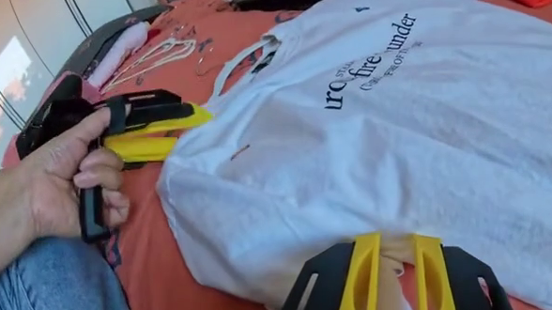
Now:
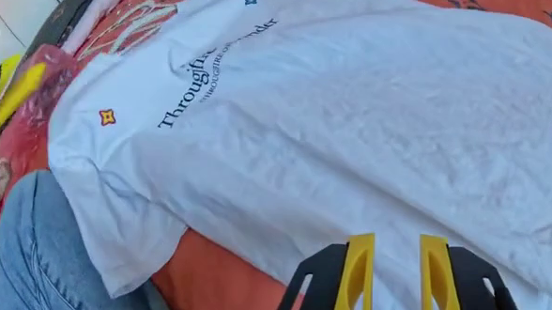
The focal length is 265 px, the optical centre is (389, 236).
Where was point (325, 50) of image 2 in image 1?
[336, 63]
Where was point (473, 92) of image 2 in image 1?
[506, 92]
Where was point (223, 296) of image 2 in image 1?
out of view
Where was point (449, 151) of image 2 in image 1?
[487, 153]
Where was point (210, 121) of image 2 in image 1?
[209, 137]
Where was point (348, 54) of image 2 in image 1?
[362, 64]
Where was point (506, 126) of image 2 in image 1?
[550, 125]
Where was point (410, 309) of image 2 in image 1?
out of view
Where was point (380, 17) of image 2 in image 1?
[395, 31]
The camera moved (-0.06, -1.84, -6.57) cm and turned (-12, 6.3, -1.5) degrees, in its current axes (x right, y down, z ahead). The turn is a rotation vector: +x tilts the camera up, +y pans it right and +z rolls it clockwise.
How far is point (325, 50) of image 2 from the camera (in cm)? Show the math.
In image 1: (336, 63)
Lens distortion: too large to triangulate
Depth ≈ 26.8 cm
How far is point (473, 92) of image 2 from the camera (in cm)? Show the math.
In image 1: (506, 92)
Lens distortion: too large to triangulate
Depth ≈ 26.3 cm
